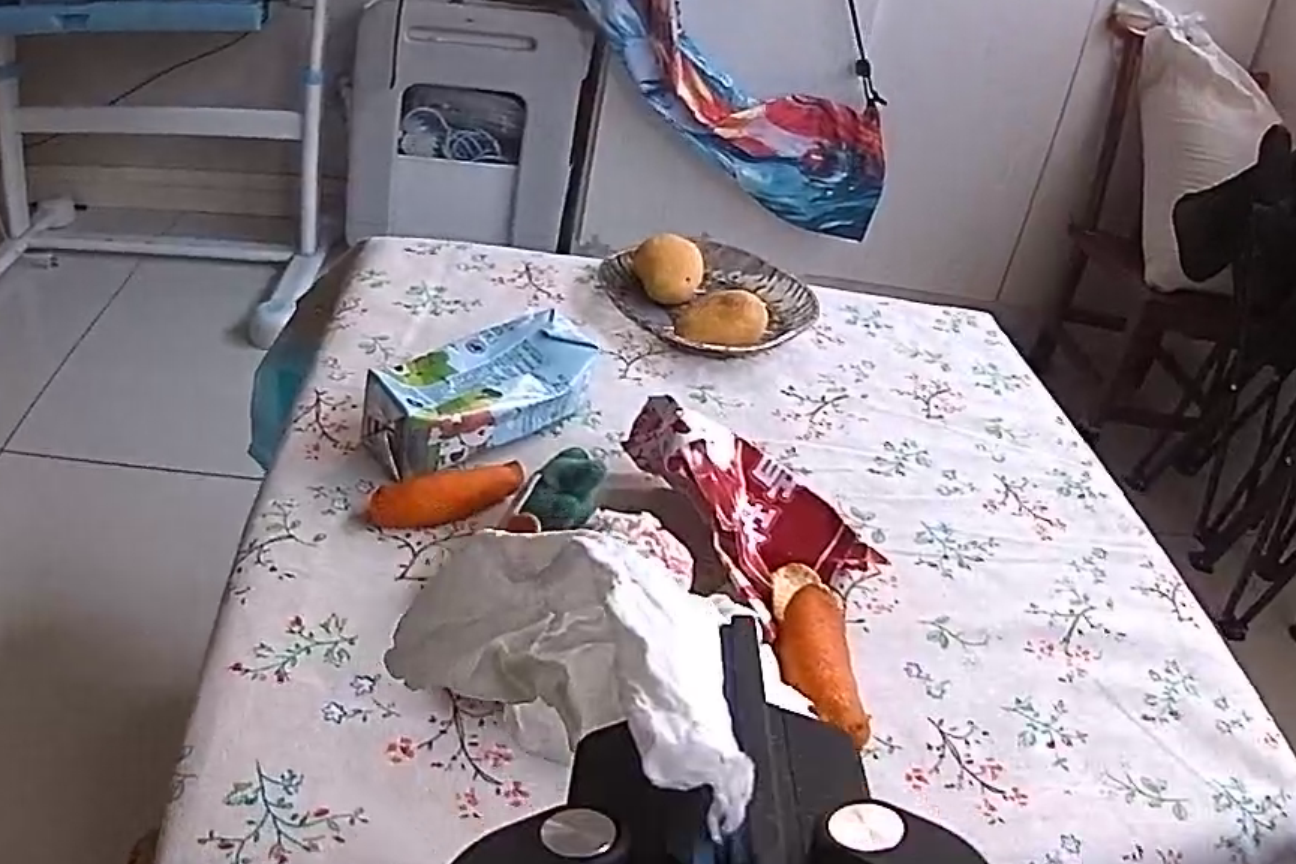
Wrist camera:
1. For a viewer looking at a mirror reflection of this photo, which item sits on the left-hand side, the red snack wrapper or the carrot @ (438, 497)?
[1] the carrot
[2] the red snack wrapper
[2]
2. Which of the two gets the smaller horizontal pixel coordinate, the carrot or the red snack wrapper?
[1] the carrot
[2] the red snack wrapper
[1]
